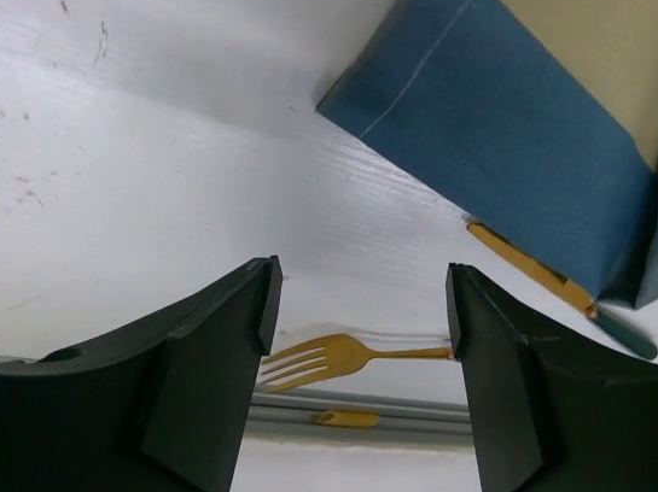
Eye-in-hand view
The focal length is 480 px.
**Question:** How far in front of the end effector tip, along its axis, is the gold fork, in mm?
**Answer:** 23 millimeters

**Question:** Which side of the fingers is the gold fork on, and how far over, in mm?
**Answer:** left by 17 millimeters

